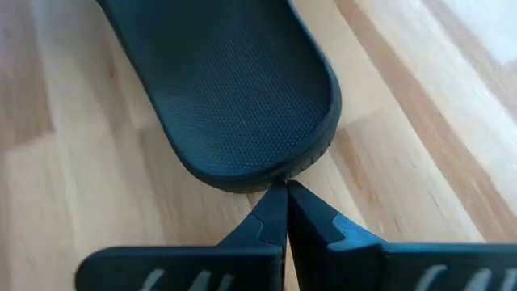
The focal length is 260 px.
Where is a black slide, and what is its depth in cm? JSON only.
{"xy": [237, 77], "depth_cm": 13.2}
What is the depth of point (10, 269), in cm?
12.9
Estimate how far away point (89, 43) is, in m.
0.161
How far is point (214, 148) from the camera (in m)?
0.121
